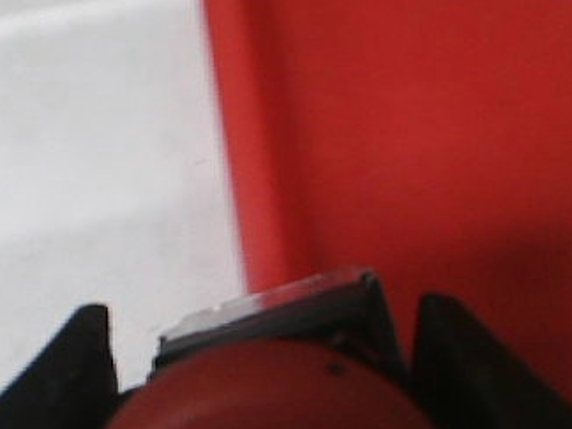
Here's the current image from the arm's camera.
What's the distance to the red plastic tray at x=532, y=82 from the camera position?
Options: 58.2 cm | 29.7 cm
29.7 cm
Find the real distance, not the image one, between the red plastic tray at x=532, y=82 and the spot at pixel x=212, y=209.
Options: 7.6 cm | 17.9 cm | 27.5 cm | 11.7 cm
11.7 cm
Depth check: is the spot at pixel x=129, y=331 in front of the spot at pixel x=66, y=382 from the camera's point of view?
Options: Yes | No
No
